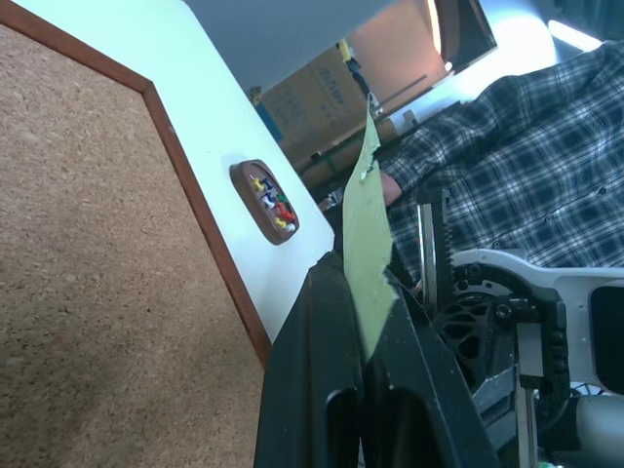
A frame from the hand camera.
> What's the distance from my viewpoint to the plaid shirt at (526, 146)? I need it in centimetres.
Estimated at 73.2 cm.
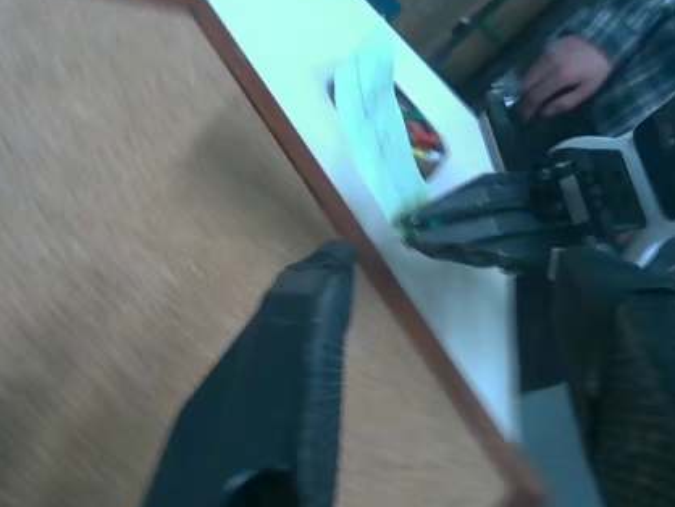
> What's the distance from my viewpoint to the surface at (262, 210)? I need it in centimetres.
Estimated at 25.8 cm.
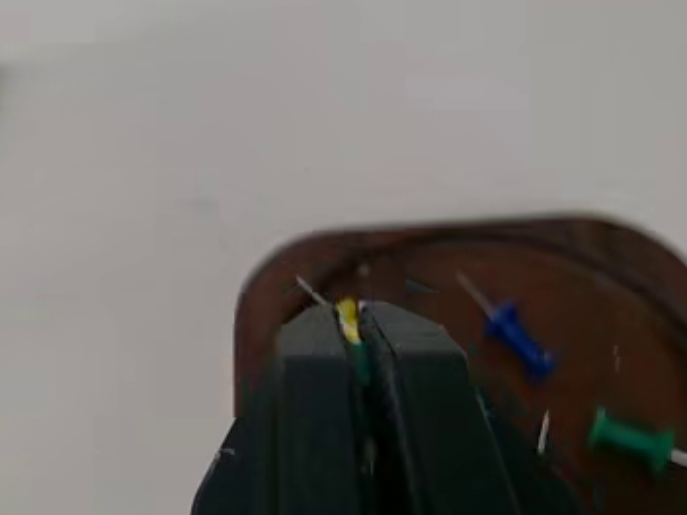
> What's the distance from my viewpoint to the tray at (672, 297)? I need it in centimetres.
Estimated at 17.1 cm.
